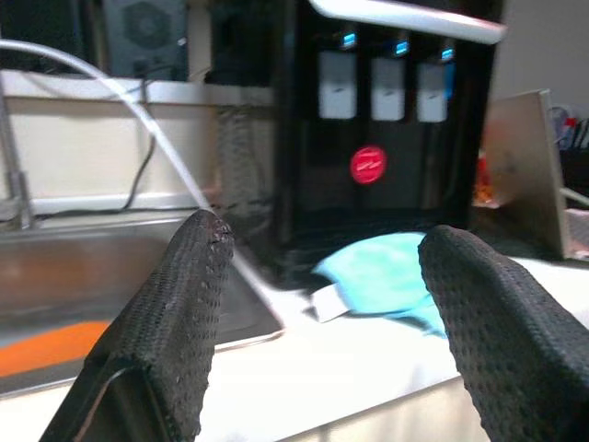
In this image, is the spot at (502, 277) over 16 cm away from the camera? Write 1 for yes and 0 for no.
0
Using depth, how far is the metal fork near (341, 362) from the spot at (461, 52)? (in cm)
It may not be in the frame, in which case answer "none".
none
How far is the cloth from me, looking through this camera? (in cm)
It may not be in the frame, in which case answer "none".
35.1 cm.
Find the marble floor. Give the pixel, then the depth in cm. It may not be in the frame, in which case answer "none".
none
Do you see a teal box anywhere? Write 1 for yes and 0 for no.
0
